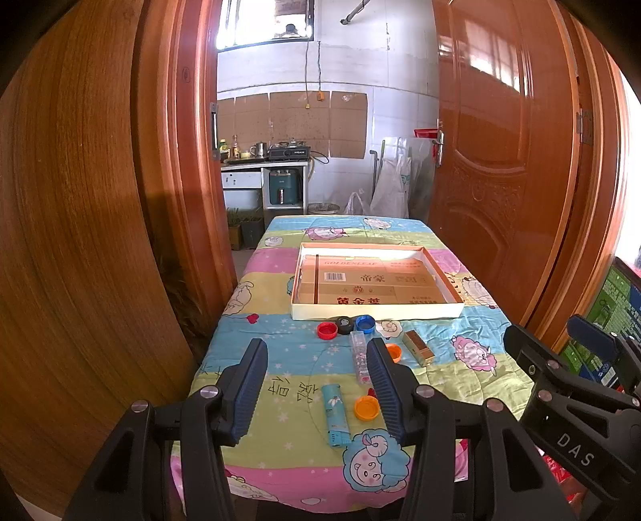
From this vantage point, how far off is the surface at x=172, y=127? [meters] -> approximately 0.22 m
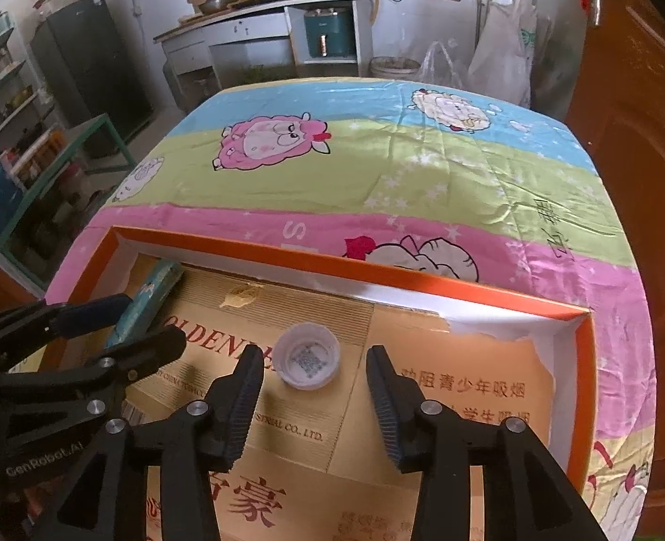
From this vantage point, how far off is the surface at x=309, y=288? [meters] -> approximately 0.15 m
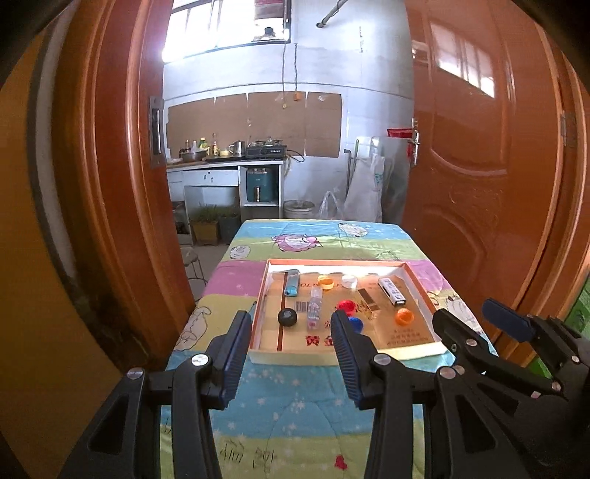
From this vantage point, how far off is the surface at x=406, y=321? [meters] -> approximately 0.33 m
